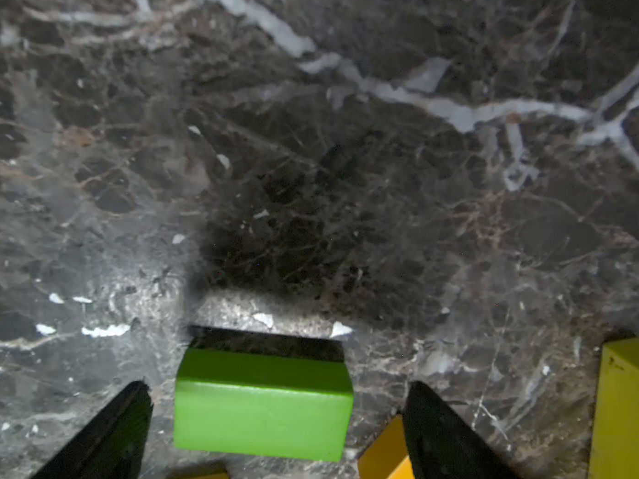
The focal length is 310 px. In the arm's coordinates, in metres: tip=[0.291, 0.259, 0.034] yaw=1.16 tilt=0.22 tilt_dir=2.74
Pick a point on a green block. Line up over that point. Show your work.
Green block: at (262, 405)
Where the gripper would land: (276, 356)
Offset right in the image ~ -0.004 m
Offset up in the image ~ -0.011 m
Image right, in the arm's axes = (cos(yaw), sin(yaw)) = (cos(1.16), sin(1.16)) = (0.399, 0.917)
Image up, in the arm's axes = (-sin(yaw), cos(yaw)) = (-0.917, 0.399)
Move = offset right * image right + offset up * image up = -0.004 * (0.399, 0.917) + (-0.011) * (-0.917, 0.399) = (0.008, -0.008) m
Target = tip + move = (0.291, 0.259) + (0.008, -0.008) = (0.299, 0.251) m
Length of the move = sqrt(0.008**2 + (-0.008)**2) = 0.011 m
Lined up before moving (within 0.02 m)? 0.011 < 0.02, so yes
